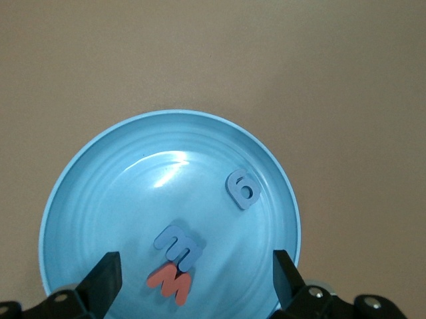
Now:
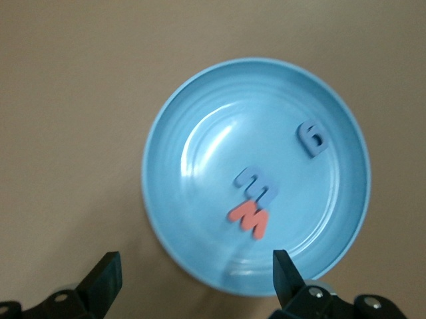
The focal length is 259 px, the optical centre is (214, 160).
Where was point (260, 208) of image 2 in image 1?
[181, 271]
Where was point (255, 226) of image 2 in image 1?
[177, 291]
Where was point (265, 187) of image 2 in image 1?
[188, 248]
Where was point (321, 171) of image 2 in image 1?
[252, 224]
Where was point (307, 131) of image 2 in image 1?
[236, 182]
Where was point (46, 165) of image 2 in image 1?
out of view
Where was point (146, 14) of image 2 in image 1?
[57, 59]
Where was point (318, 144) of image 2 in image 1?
[248, 196]
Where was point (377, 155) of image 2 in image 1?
[314, 202]
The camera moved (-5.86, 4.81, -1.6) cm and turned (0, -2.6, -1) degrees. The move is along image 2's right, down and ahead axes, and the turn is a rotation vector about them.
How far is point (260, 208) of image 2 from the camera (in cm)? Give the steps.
Match in image 1: (181, 271)
Lens distortion: small
Without the rotation = (181, 271) rotated by (0, 2.6, 1) degrees = (191, 270)
Parallax in x = 191 - 260 = -69 px
Pixels from centre = 191 - 214 = -23 px
Depth = (focal length × move right - pixels from centre × move ahead) / parallax = (259 × (-5.86) - (-23) × (-1.6)) / (-69) = (-1517.74 - 36.8) / (-69) = -1554.54 / (-69) = 22.5 cm
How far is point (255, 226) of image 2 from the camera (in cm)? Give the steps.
Match in image 1: (177, 291)
Lens distortion: small
Without the rotation = (177, 291) rotated by (0, 2.6, 1) degrees = (187, 290)
Parallax in x = 187 - 255 = -68 px
Pixels from centre = 187 - 214 = -27 px
Depth = (focal length × move right - pixels from centre × move ahead) / parallax = (259 × (-5.86) - (-27) × (-1.6)) / (-68) = (-1517.74 - 43.2) / (-68) = -1560.94 / (-68) = 23.0 cm
